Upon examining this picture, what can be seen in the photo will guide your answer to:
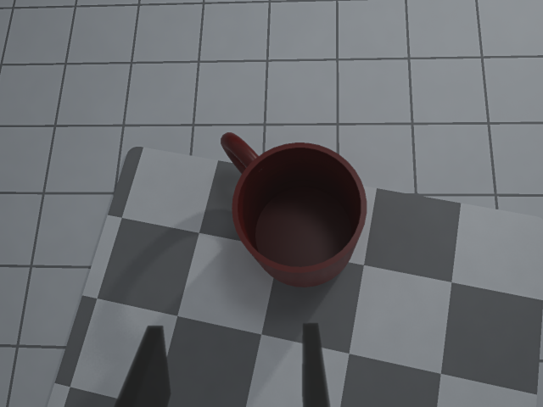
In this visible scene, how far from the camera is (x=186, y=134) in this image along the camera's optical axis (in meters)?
0.35

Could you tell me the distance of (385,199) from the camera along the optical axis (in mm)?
322

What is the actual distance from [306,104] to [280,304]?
0.487 ft

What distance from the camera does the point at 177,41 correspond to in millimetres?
376

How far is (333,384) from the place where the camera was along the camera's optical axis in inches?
11.57

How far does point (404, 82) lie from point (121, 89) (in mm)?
217

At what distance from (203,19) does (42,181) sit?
0.18 meters

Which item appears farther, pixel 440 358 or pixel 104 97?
pixel 104 97

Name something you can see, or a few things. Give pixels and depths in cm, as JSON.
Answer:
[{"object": "mug", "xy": [296, 209], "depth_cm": 32.3}]

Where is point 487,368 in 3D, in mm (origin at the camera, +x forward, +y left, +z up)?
(287, -135, -103)

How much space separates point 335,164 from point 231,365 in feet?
0.48

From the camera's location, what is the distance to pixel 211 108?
0.36m

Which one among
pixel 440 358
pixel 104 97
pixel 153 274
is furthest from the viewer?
pixel 104 97

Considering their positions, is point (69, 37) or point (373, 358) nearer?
point (373, 358)

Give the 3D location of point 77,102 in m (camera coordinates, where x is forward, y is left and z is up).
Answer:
(0.370, 0.151, 0.079)

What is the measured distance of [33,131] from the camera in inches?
14.42

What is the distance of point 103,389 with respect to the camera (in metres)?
0.31

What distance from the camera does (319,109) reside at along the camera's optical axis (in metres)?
0.35
